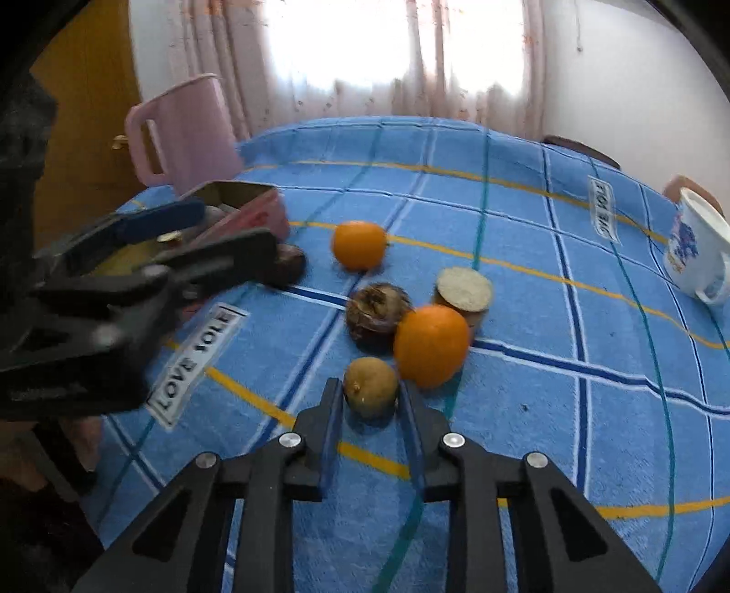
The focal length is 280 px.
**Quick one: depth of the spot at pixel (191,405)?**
~5.2 inches

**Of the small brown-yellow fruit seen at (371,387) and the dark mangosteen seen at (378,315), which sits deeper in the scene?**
the dark mangosteen

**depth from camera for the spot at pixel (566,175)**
~9.5 inches

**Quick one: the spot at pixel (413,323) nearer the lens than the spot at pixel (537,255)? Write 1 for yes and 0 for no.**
1

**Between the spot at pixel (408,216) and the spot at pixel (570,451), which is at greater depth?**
the spot at pixel (408,216)

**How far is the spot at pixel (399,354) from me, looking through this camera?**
~5.0 inches

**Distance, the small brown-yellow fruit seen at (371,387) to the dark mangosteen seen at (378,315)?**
~1.7 inches

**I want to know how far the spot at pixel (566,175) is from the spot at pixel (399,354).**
~12.3 inches

